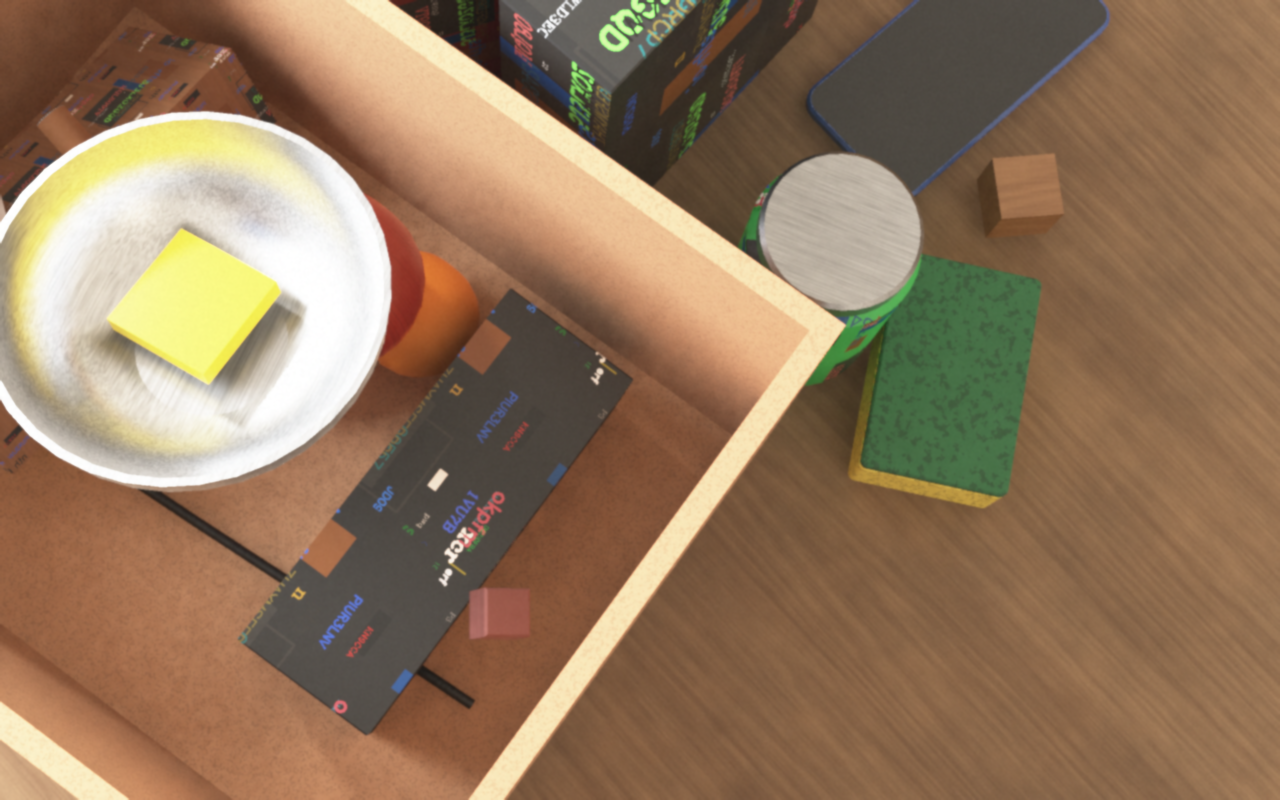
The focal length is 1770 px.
From where the picture was taken, the bowl at pixel (115,241) is about 0.727 metres away.
Of pixel (1046,367) and the tile at pixel (194,306), the more remote from the camera is pixel (1046,367).
Of pixel (889,261) and the block at pixel (1020,195), the one farther from the camera is the block at pixel (1020,195).
In this image, the depth of pixel (641,596) is roughly 0.640 metres.
The camera sees pixel (523,207) at a depth of 0.769 metres.
Between pixel (280,295) and pixel (1070,50), the one that comes first in depth is pixel (280,295).
Along the camera's viewing axis, pixel (9,477) is 0.850 metres out.
The distance of the block at pixel (1020,195) from the bowl at pixel (115,241) is about 0.436 metres.
